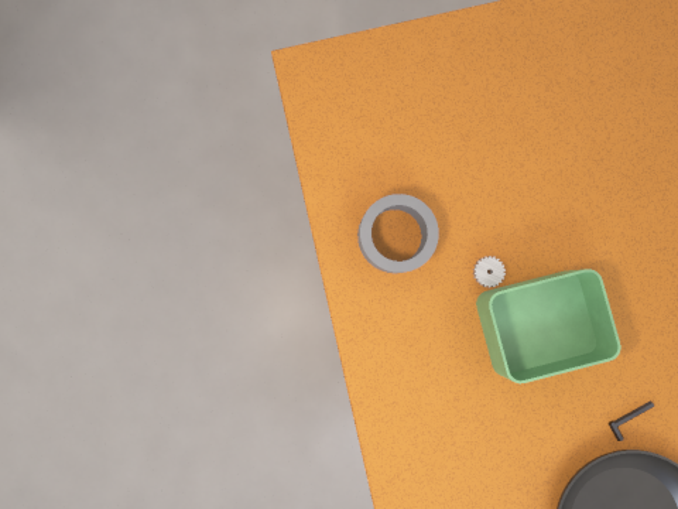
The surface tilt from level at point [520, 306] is 0°.
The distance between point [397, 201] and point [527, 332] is 10.4 inches.
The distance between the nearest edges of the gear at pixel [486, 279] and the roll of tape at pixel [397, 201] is 2.6 inches.
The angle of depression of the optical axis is 86°.
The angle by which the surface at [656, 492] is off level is 0°.
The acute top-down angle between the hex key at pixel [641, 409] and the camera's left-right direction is 28°.
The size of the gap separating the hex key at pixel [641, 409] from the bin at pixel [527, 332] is 3.7 inches.
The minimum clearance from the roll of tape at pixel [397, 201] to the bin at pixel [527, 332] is 3.6 inches.
